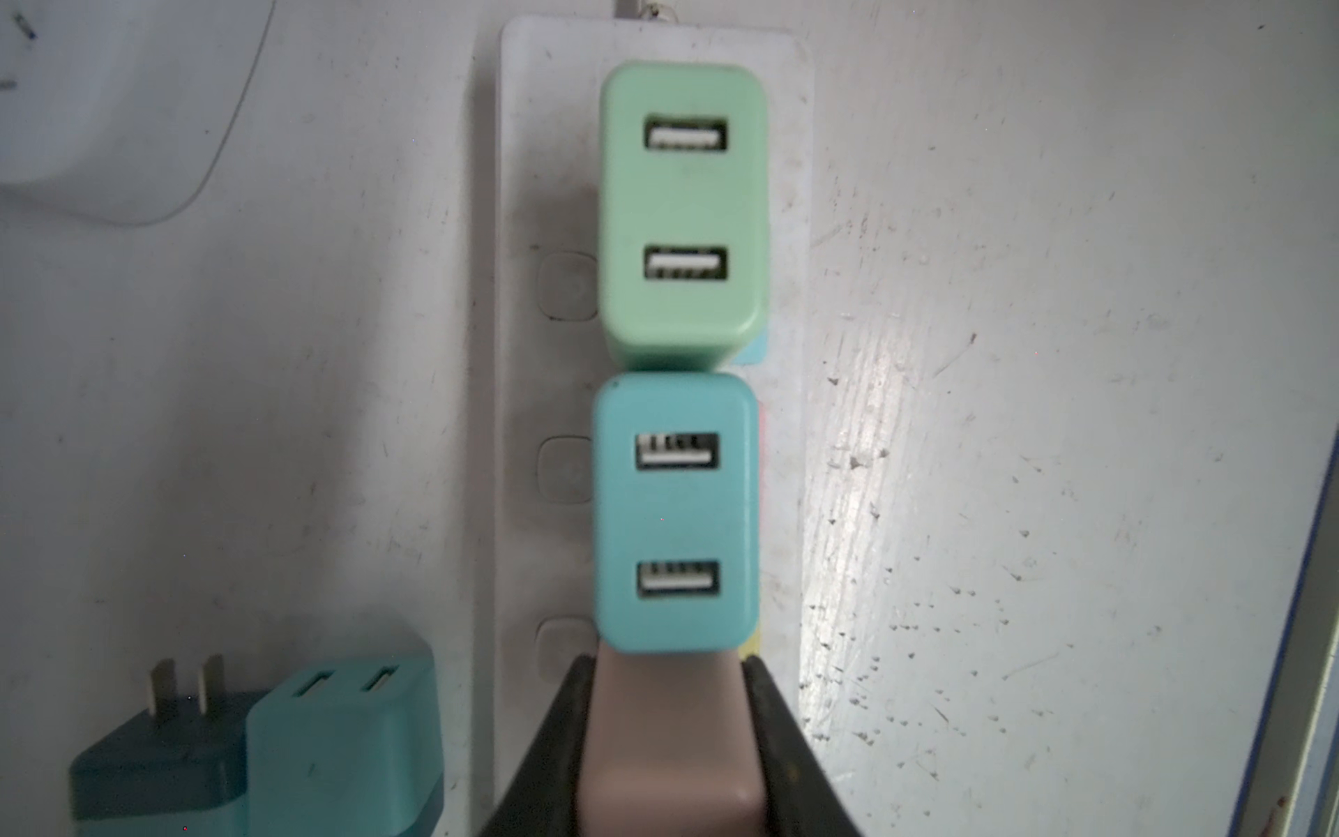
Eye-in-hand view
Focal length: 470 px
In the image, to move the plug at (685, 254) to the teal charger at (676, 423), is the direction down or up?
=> down
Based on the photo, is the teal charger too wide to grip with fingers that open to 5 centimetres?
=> no
